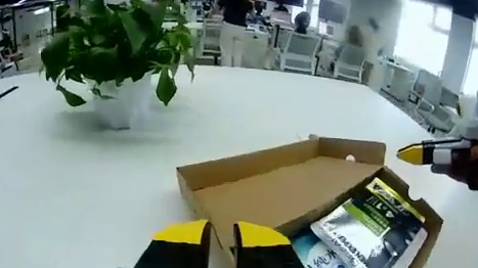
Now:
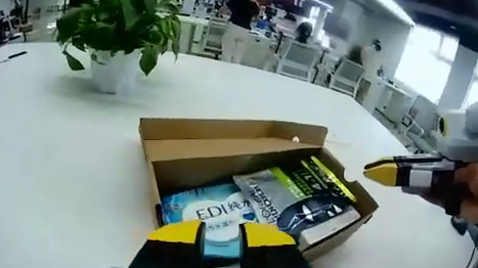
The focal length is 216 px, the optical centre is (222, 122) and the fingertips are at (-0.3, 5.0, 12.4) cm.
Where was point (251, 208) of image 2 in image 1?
[339, 260]
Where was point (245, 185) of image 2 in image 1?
[324, 233]
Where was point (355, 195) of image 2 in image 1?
[423, 215]
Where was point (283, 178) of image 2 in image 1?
[358, 214]
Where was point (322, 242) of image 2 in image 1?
out of view
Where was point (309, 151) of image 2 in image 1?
[373, 175]
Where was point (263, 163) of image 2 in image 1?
[334, 200]
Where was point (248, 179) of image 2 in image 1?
[325, 225]
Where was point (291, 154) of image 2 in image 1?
[358, 184]
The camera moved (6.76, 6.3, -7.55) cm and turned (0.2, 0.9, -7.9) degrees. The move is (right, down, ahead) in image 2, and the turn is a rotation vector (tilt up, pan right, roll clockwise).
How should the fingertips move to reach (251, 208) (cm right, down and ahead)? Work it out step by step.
Match in image 1: (339, 260)
Lens distortion: too large to triangulate
Depth by eye ≈ 25.4 cm
Right of the camera ≈ 3.6 cm
Down from the camera ≈ 10.8 cm
From the fingertips = (right, down, depth) - fingertips = (3.6, 10.8, 25.4) - (-0.3, 5.0, 12.4) = (3.9, 5.8, 13.0) cm
Between the fingers? no
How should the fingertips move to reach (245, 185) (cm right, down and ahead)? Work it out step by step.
Match in image 1: (324, 233)
Lens distortion: too large to triangulate
Depth by eye ≈ 28.6 cm
Right of the camera ≈ 3.1 cm
Down from the camera ≈ 8.7 cm
From the fingertips = (right, down, depth) - fingertips = (3.1, 8.7, 28.6) - (-0.3, 5.0, 12.4) = (3.4, 3.7, 16.2) cm
Between the fingers? no
